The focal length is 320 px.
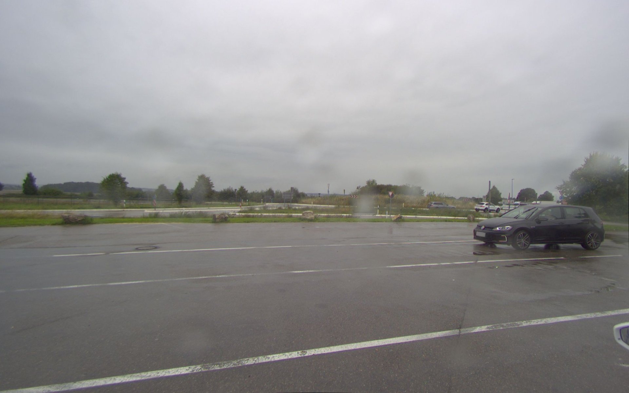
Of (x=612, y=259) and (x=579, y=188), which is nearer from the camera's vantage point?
(x=612, y=259)

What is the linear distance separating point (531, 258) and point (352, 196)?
52.8 meters

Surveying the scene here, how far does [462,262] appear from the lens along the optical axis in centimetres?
765

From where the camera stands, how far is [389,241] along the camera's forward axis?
11.5 meters

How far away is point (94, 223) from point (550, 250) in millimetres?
18183

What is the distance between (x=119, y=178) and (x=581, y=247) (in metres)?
51.3

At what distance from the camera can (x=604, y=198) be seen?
24201mm

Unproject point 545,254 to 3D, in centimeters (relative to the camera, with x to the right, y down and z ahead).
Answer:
(642, 150, 907)

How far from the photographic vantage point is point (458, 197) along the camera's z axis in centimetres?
6174

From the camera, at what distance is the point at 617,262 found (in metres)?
8.18

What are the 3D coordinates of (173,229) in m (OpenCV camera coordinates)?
(-5.98, 1.23, 13.46)

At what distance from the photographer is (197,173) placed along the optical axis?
60.9 m

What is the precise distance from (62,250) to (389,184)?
71367 mm

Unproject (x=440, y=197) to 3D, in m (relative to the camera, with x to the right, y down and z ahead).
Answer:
(23.87, -0.28, 62.30)

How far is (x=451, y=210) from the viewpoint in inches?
1598

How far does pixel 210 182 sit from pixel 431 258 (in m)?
57.7

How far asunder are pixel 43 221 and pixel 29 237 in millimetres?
5074

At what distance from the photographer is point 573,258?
8515 millimetres

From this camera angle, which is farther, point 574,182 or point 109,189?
point 109,189

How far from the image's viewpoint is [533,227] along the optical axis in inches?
418

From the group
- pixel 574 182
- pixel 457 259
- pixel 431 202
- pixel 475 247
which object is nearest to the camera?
pixel 457 259

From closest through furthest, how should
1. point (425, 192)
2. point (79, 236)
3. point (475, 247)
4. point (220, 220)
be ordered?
point (475, 247)
point (79, 236)
point (220, 220)
point (425, 192)

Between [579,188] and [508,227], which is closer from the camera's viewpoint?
[508,227]
